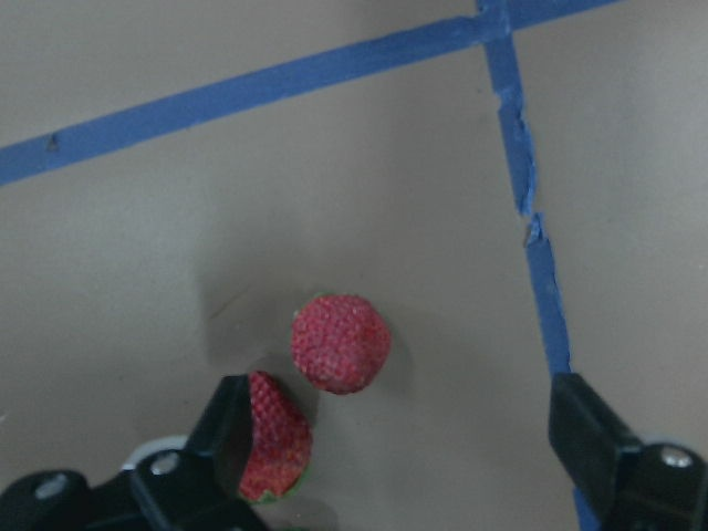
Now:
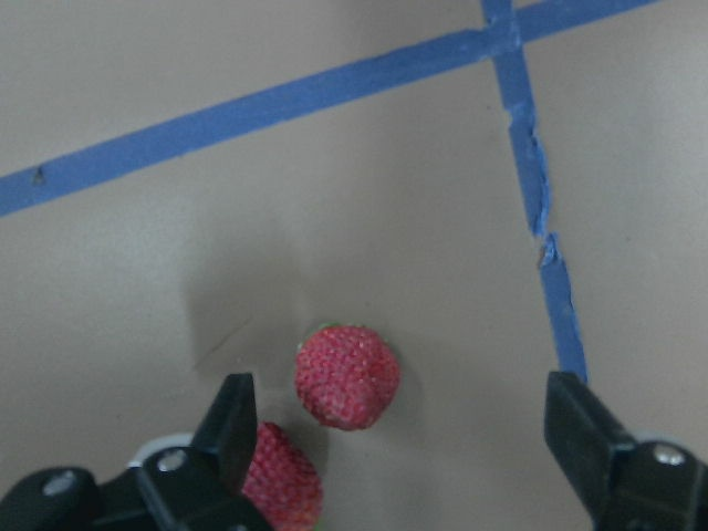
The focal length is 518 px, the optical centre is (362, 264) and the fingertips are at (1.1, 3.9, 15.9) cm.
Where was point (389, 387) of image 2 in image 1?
[380, 351]
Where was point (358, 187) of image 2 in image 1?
[356, 163]
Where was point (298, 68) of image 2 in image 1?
[300, 47]
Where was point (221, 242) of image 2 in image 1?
[224, 212]
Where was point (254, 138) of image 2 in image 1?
[258, 113]
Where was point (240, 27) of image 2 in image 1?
[248, 8]
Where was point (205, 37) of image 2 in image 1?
[214, 16]
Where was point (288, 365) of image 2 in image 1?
[285, 330]
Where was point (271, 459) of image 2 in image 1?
[264, 402]
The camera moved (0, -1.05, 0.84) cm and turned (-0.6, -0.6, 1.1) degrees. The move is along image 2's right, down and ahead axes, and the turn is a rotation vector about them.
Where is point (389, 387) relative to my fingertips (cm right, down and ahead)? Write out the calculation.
Same point in image 1: (380, 351)
Lens distortion: small
Without the rotation = (380, 351) rotated by (0.6, 0.6, -1.1) degrees = (387, 345)
Parallax in y = 345 - 387 = -42 px
Pixels from centre = 345 - 264 = 81 px
Depth = (focal length · move down - pixels from centre · move ahead) / parallax = (518 · (-1.05) - 81 · 0.84) / (-42) = (-543.9 - 68.04) / (-42) = -611.94 / (-42) = 14.6 cm
Right of the camera = (x - centre x) · depth / focal length = (389 - 362) · 14.6 / 518 = 0.8 cm
Down from the camera = (y - centre y) · depth / focal length = (387 - 264) · 14.6 / 518 = 3.5 cm
Offset = (right, down, depth) - fingertips = (0.8, 3.5, 14.6) - (1.1, 3.9, 15.9) = (-0.3, -0.4, -1.3) cm
Between the fingers? yes
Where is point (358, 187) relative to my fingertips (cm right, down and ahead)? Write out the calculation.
Same point in image 1: (356, 163)
Lens distortion: small
Without the rotation = (356, 163) rotated by (0.6, 0.6, -1.1) degrees = (359, 157)
Parallax in y = 157 - 187 = -30 px
Pixels from centre = 157 - 264 = -107 px
Depth = (focal length · move down - pixels from centre · move ahead) / parallax = (518 · (-1.05) - (-107) · 0.84) / (-30) = (-543.9 - (-89.88)) / (-30) = -454.02 / (-30) = 15.1 cm
Right of the camera = (x - centre x) · depth / focal length = (358 - 362) · 15.1 / 518 = -0.1 cm
Down from the camera = (y - centre y) · depth / focal length = (187 - 264) · 15.1 / 518 = -2.2 cm
Offset = (right, down, depth) - fingertips = (-0.1, -2.2, 15.1) - (1.1, 3.9, 15.9) = (-1.2, -6.1, -0.8) cm
Between the fingers? no
